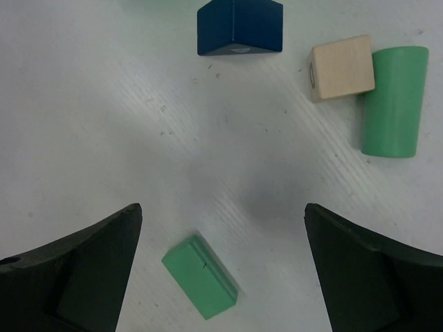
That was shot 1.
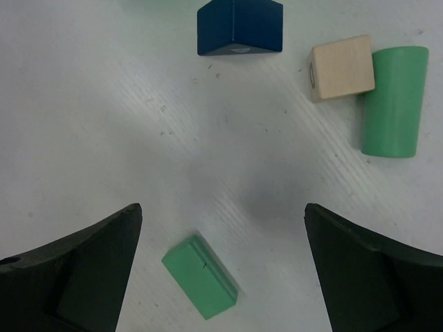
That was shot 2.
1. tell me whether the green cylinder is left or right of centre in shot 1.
right
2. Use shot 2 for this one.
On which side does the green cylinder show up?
right
